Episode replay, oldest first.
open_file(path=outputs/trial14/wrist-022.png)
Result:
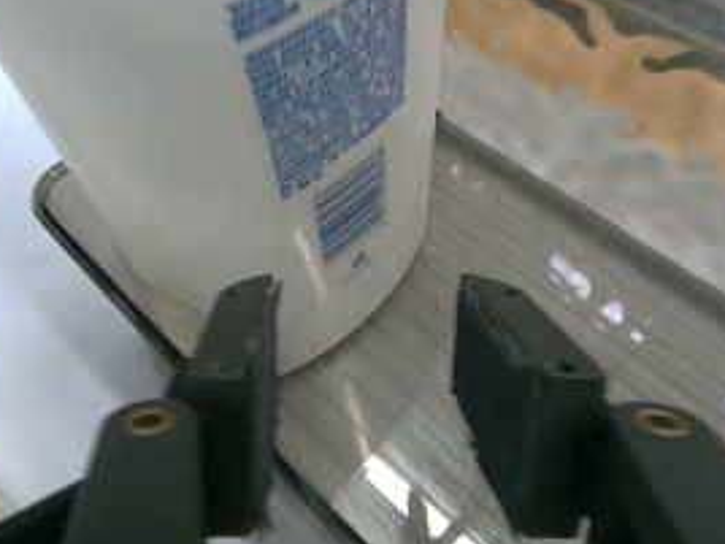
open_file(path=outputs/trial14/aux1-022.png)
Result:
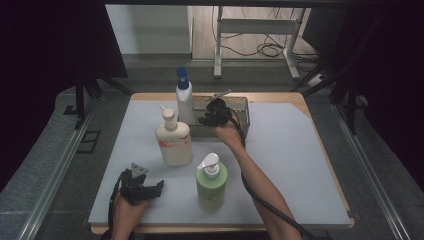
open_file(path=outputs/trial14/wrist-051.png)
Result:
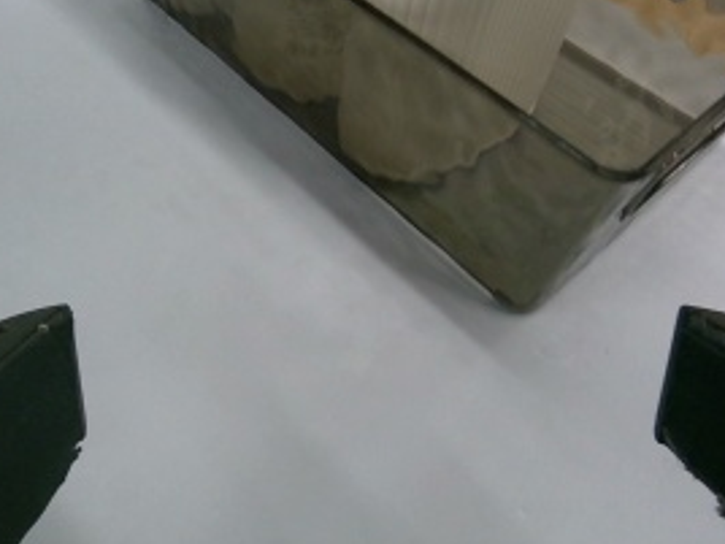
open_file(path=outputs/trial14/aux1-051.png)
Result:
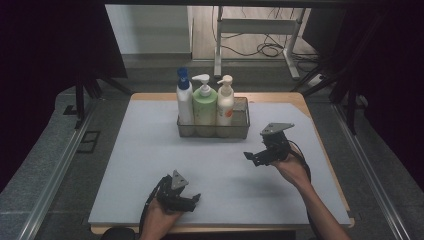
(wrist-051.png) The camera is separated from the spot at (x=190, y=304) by 0.21 m.
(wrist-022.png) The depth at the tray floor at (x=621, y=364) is 0.19 m.
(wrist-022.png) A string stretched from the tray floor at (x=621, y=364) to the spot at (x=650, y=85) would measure 0.08 m.
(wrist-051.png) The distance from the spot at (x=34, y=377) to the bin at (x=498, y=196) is 0.15 m.
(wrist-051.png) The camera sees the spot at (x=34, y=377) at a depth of 0.07 m.
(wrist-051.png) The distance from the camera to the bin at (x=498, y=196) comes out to 0.19 m.
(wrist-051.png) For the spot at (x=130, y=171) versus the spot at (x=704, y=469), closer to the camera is the spot at (x=704, y=469).
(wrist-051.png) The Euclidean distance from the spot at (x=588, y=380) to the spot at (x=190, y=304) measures 0.14 m.
